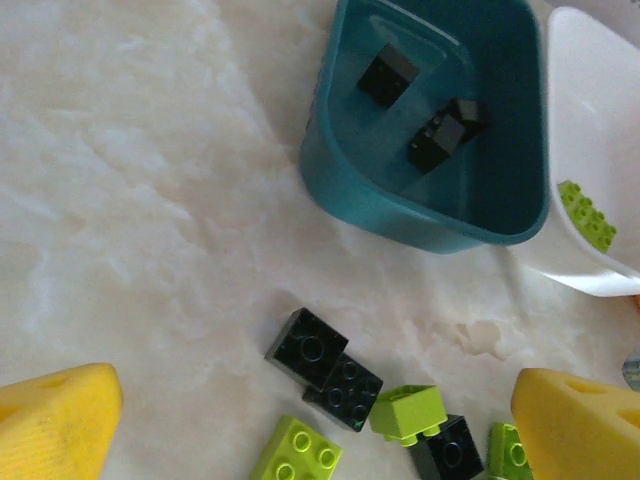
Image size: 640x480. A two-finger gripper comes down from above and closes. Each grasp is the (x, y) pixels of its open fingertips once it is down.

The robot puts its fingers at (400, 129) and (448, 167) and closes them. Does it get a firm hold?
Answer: Yes

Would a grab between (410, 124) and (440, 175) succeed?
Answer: Yes

